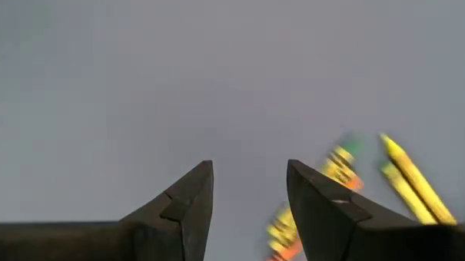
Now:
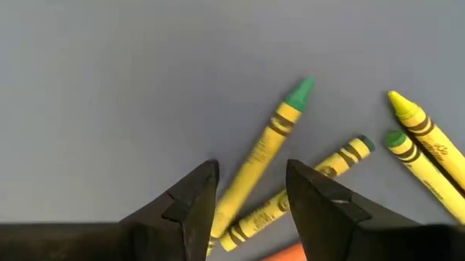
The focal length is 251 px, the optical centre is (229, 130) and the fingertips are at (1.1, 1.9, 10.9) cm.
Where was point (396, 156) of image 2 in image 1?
[387, 176]
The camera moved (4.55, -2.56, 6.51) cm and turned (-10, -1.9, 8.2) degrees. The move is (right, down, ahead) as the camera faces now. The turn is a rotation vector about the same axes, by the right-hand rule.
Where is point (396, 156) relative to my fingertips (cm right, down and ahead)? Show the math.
Match in image 1: (387, 176)
Lens distortion: small
Without the rotation = (387, 176) rotated by (10, 1.9, -8.2) degrees = (399, 109)
Parallax in y = 109 - 156 = -47 px
Pixels from centre = 109 - 130 = -21 px
Depth = (focal length · move down - pixels from centre · move ahead) / parallax = (251 · (-2.56) - (-21) · 6.51) / (-47) = (-642.56 - (-136.71)) / (-47) = -505.85 / (-47) = 10.8 cm
Right of the camera = (x - centre x) · depth / focal length = (396 - 229) · 10.8 / 251 = 7.2 cm
Down from the camera = (y - centre y) · depth / focal length = (156 - 130) · 10.8 / 251 = 1.1 cm
Offset = (right, down, depth) - fingertips = (7.2, 1.1, 10.8) - (1.1, 1.9, 10.9) = (6.1, -0.8, -0.1) cm
Between the fingers? no
